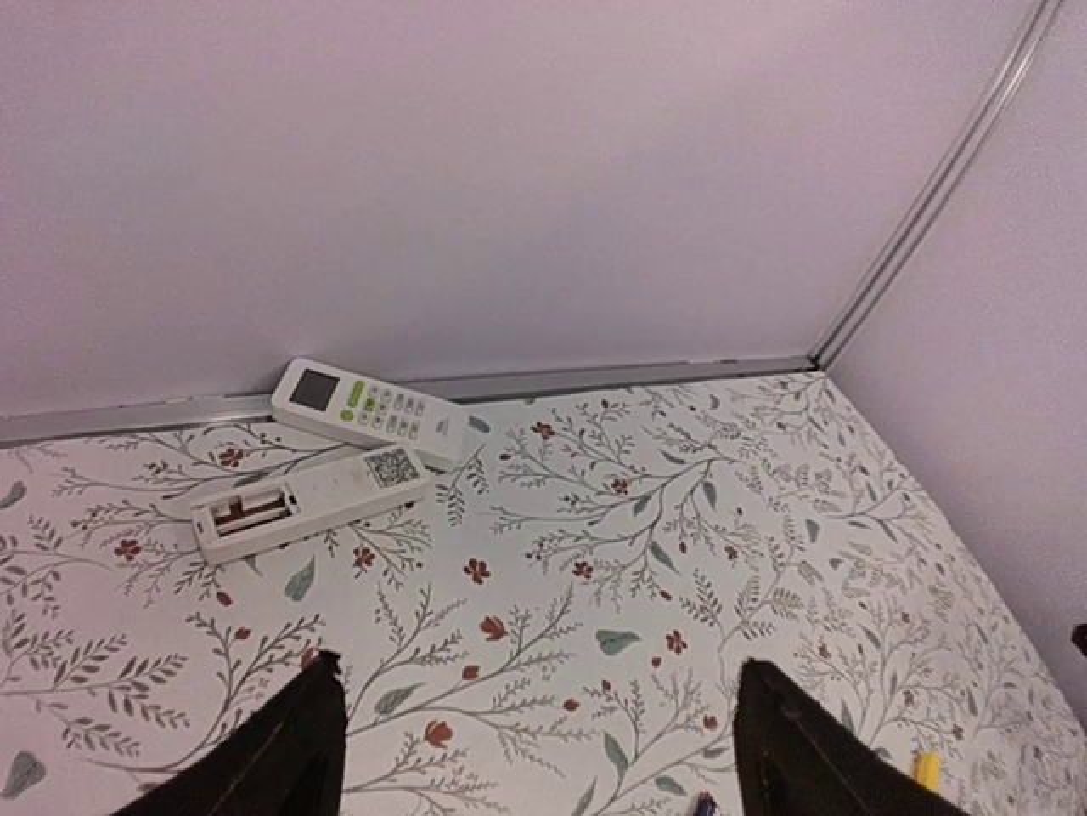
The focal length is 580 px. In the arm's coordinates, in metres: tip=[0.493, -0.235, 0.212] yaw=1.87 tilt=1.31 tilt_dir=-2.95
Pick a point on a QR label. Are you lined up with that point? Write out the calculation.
QR label: pixel (391, 466)
Going straight down, the gripper lands at: (387, 813)
Offset right in the image ≈ -0.029 m
Offset up in the image ≈ 0.205 m
Image right, in the arm's axes = (cos(yaw), sin(yaw)) = (cos(1.87), sin(1.87)) = (-0.295, 0.956)
Image up, in the arm's axes = (-sin(yaw), cos(yaw)) = (-0.956, -0.295)
Move = offset right × image right + offset up × image up = -0.029 × (-0.295, 0.956) + 0.205 × (-0.956, -0.295) = (-0.187, -0.088) m
New position = tip + move = (0.493, -0.235) + (-0.187, -0.088) = (0.306, -0.323) m
Length of the move = √((-0.187)² + (-0.088)²) = 0.207 m
Lined up (within 0.02 m)? 0.207 ≥ 0.02, so no
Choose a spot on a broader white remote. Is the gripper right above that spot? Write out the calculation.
Broader white remote: pixel (364, 412)
Going straight down, the gripper lands at: (387, 813)
Offset right in the image ≈ -0.056 m
Offset up in the image ≈ 0.249 m
Image right, in the arm's axes = (cos(yaw), sin(yaw)) = (cos(1.87), sin(1.87)) = (-0.295, 0.956)
Image up, in the arm's axes = (-sin(yaw), cos(yaw)) = (-0.956, -0.295)
Move = offset right × image right + offset up × image up = -0.056 × (-0.295, 0.956) + 0.249 × (-0.956, -0.295) = (-0.222, -0.127) m
New position = tip + move = (0.493, -0.235) + (-0.222, -0.127) = (0.271, -0.362) m
Length of the move = √((-0.222)² + (-0.127)²) = 0.256 m
Lined up (within 0.02 m)? 0.256 ≥ 0.02, so no
